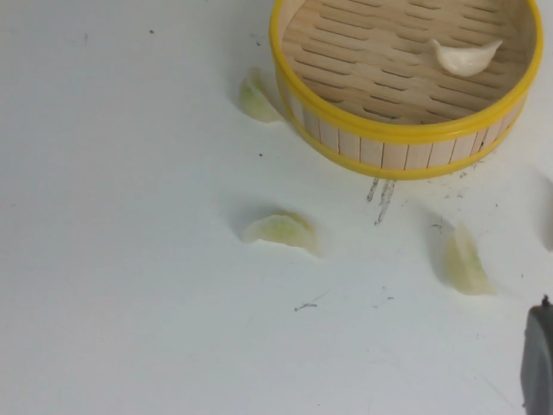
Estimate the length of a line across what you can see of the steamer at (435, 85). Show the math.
Physical size ~ 19.9 cm
Endpoints: (277, 85), (531, 85)
Size in the image = 531 - 277 = 254 px
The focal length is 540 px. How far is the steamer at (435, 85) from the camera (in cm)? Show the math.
Depth = focal length * physical size / size in the image = 540 * 19.9 / 254 = 42.3 cm
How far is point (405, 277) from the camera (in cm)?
41.1
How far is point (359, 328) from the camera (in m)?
0.394
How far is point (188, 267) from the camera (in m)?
0.415
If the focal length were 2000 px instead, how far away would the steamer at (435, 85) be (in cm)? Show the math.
Depth = focal length * physical size / size in the image = 2000 * 19.9 / 254 = 156.7 cm
